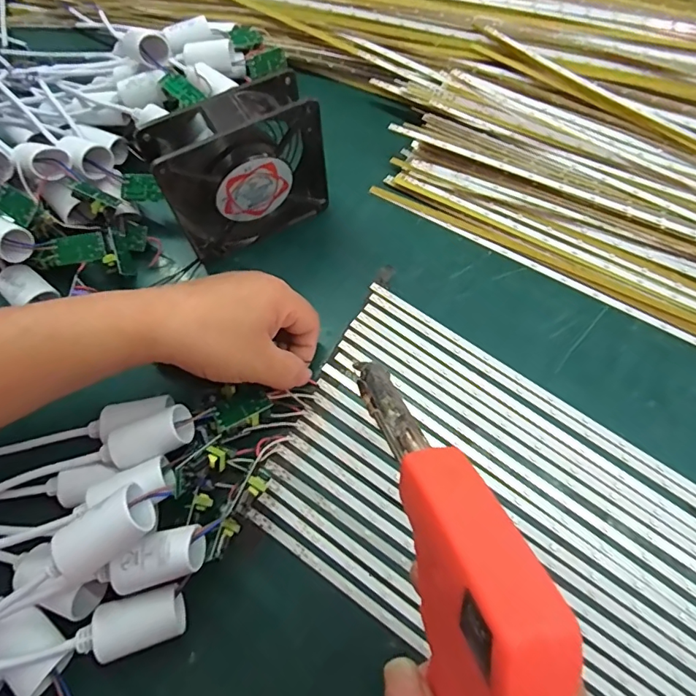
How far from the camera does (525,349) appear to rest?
367mm

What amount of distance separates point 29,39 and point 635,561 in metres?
0.76

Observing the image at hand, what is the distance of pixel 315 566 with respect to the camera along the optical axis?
1.053 feet

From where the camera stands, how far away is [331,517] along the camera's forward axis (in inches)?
12.90

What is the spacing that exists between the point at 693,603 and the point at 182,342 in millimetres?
327

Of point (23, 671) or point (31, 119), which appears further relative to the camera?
point (31, 119)

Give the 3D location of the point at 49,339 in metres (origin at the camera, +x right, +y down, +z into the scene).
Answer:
(-0.158, -0.006, 0.262)

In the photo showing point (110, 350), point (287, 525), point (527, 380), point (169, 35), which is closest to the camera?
point (110, 350)

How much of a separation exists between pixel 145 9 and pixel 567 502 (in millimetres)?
618

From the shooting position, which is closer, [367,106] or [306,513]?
[306,513]

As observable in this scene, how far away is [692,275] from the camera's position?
0.37 meters

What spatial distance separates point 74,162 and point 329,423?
28.5 centimetres

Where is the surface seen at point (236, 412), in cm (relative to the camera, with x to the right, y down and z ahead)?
(-7.1, 3.8, 32.2)

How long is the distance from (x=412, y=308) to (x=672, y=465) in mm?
198

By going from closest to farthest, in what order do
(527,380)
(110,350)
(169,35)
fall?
1. (110,350)
2. (527,380)
3. (169,35)

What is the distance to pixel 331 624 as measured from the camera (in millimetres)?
319

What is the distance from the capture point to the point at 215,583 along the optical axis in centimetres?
32.1

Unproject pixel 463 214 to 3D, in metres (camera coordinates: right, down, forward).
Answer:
(0.098, -0.115, 0.407)

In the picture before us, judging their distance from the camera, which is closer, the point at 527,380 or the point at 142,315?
the point at 142,315

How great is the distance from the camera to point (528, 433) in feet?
1.13

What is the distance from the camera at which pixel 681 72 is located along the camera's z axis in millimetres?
406

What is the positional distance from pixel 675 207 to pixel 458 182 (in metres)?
0.17

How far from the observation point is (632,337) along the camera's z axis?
369mm
